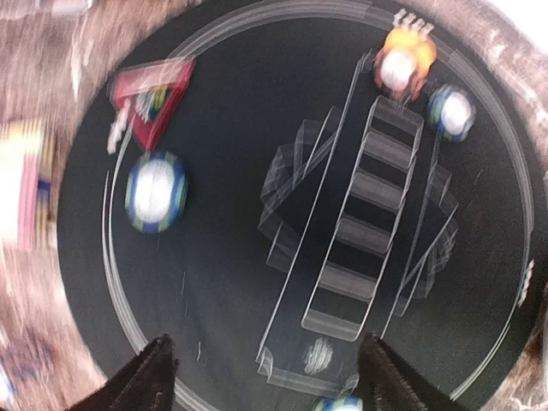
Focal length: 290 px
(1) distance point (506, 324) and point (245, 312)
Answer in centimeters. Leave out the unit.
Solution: 25.3
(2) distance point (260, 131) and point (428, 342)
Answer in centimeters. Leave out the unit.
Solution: 21.5
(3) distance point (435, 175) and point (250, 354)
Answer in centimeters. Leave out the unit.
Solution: 20.0
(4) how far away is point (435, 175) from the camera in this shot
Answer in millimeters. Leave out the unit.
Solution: 213
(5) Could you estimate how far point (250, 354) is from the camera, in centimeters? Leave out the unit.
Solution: 18.9
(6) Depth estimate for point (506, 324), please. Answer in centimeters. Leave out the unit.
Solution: 20.3
